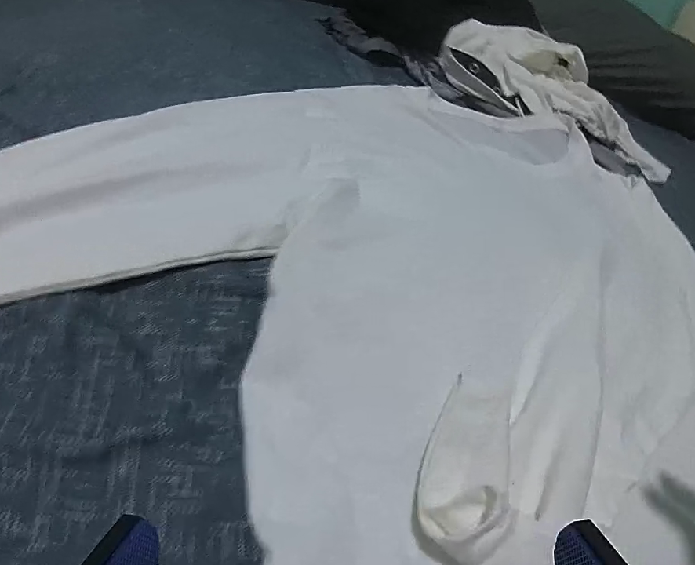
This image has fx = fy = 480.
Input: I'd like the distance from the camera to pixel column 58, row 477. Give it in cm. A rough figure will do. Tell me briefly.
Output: Estimated at 15 cm.
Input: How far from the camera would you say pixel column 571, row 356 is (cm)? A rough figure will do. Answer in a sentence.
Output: That's 27 cm.
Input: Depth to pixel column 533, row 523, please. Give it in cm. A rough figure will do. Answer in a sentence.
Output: I'd estimate 18 cm.
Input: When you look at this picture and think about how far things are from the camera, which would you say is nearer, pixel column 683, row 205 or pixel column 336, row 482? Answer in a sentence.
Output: The nearer one is pixel column 336, row 482.
